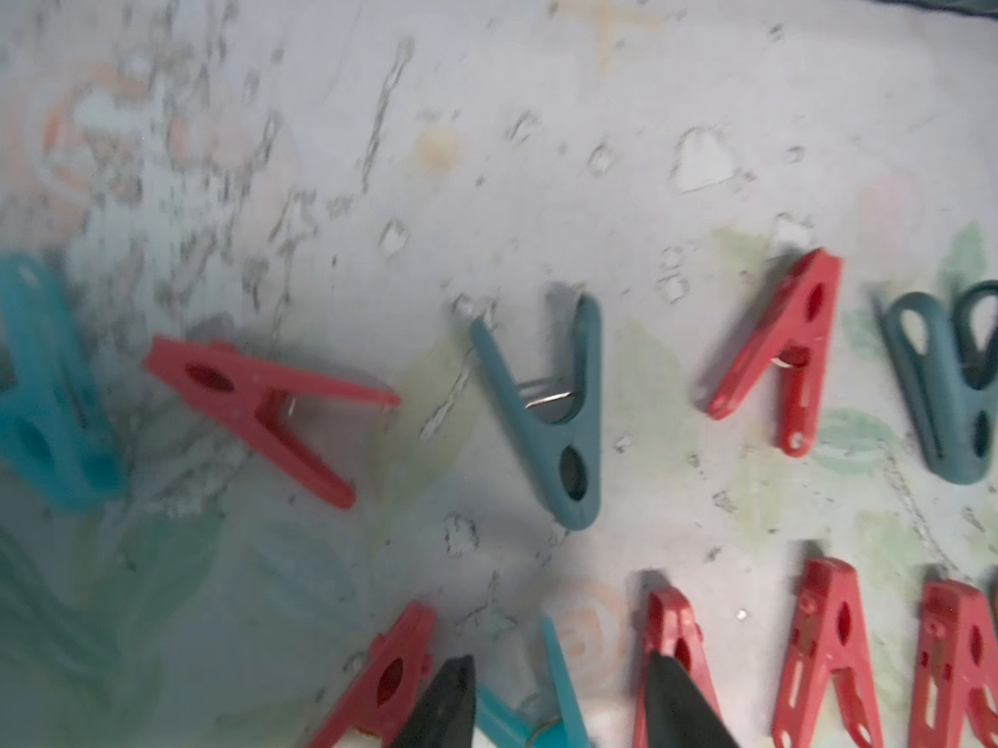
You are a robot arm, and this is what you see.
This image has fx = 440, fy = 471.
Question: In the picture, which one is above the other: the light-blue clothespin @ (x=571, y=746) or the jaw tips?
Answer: the jaw tips

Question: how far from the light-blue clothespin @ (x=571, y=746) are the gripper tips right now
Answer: 4.1 centimeters

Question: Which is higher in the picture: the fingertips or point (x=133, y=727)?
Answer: the fingertips

